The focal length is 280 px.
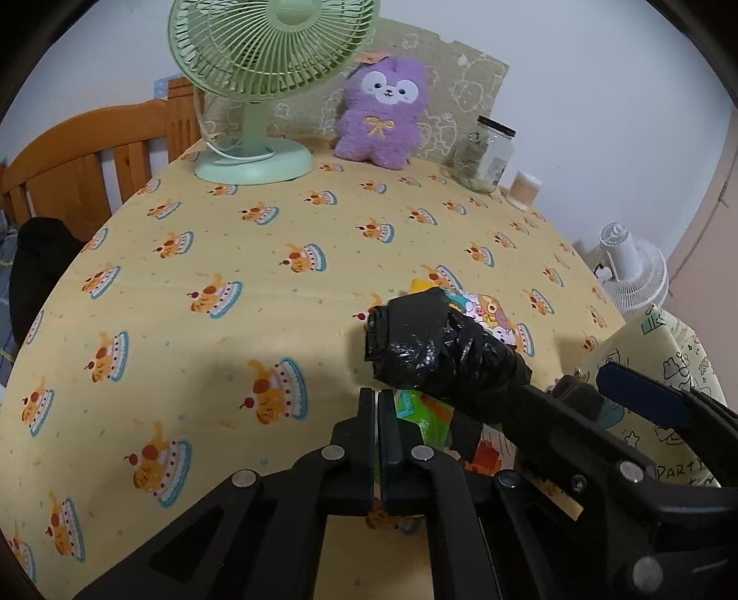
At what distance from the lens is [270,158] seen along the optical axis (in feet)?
0.998

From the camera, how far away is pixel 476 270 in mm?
266

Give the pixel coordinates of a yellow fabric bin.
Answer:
(654, 350)

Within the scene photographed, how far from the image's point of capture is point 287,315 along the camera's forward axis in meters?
0.176

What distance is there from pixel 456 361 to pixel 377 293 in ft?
0.316

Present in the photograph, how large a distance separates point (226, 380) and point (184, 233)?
15.8cm

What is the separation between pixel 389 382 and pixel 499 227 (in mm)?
334

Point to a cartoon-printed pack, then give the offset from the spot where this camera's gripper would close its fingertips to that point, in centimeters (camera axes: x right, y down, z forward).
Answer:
(488, 314), offset (8.1, -4.0, 5.4)

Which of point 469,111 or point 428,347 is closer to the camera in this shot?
point 428,347

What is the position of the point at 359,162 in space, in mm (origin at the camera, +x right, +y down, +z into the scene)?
(-20, -260, 408)

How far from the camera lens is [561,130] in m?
0.431

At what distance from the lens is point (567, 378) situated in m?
0.140

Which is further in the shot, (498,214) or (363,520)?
(498,214)

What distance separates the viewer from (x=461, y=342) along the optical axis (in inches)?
5.12

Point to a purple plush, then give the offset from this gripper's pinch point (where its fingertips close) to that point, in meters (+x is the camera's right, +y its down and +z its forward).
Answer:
(380,115), offset (0.013, -0.350, 0.219)

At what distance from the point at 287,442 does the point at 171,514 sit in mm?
73

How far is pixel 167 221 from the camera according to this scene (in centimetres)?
21.1

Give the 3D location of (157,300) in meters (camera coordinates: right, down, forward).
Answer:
(-0.149, -0.016, 0.156)

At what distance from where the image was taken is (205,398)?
127mm

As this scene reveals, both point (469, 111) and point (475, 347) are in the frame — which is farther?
point (469, 111)
